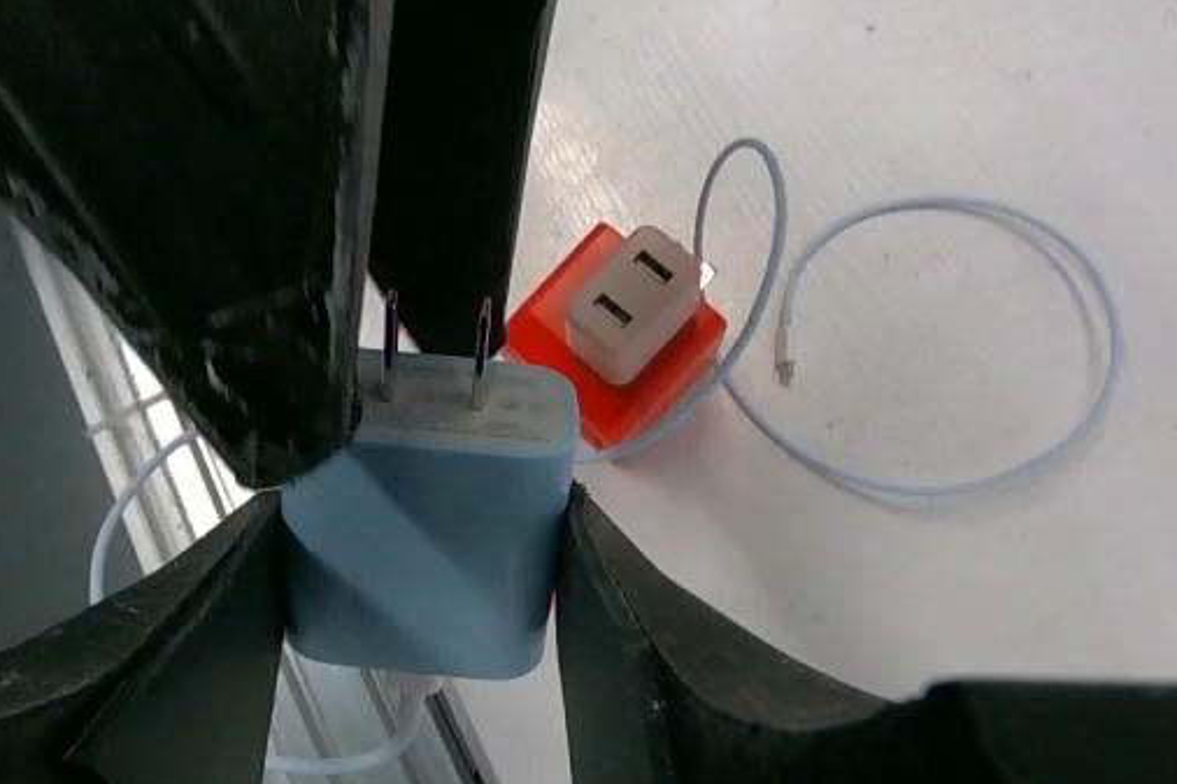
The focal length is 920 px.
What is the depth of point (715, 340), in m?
0.32
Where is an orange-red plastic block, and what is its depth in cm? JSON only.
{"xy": [612, 412], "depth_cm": 31.1}
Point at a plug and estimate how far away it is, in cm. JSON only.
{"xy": [426, 529], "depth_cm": 12.6}
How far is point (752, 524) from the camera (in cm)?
35.3
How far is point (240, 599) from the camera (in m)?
0.11
